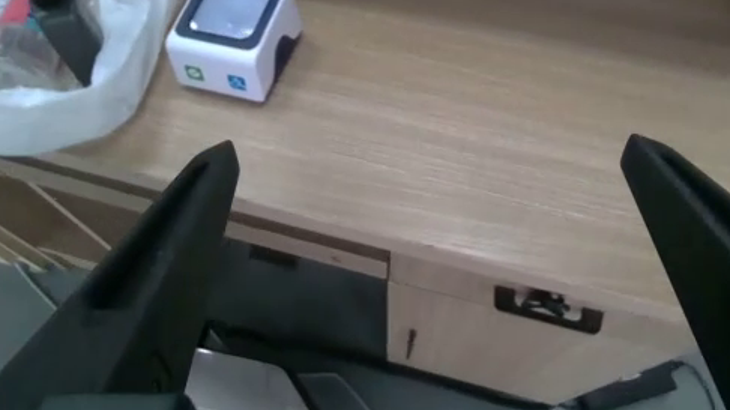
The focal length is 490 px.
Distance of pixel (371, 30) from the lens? About 54.4 cm
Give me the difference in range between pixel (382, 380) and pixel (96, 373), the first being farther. About 98.8 cm
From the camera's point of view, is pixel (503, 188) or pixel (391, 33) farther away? Pixel (391, 33)
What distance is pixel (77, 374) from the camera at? About 6.8 cm
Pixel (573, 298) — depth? About 42.4 cm
